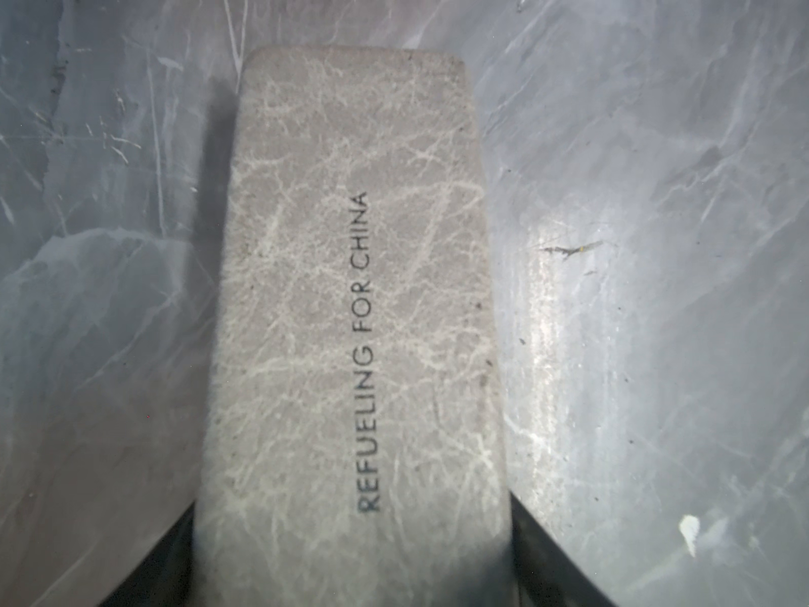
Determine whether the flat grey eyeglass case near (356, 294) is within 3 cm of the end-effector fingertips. No.
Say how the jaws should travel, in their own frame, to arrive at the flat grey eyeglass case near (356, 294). Left: 0.1 cm, up: 5.1 cm, forward: 1.3 cm.
